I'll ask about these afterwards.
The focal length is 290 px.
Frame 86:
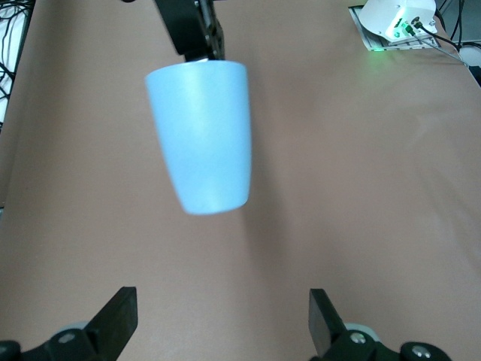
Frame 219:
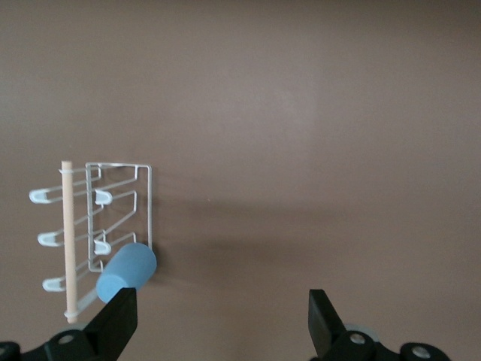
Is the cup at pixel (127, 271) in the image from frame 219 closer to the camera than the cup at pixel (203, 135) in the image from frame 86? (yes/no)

no

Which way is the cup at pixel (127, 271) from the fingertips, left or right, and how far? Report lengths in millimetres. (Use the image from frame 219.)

181 millimeters left

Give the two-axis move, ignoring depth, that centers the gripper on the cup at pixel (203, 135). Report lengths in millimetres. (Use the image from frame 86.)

28 millimeters left, 98 millimeters up

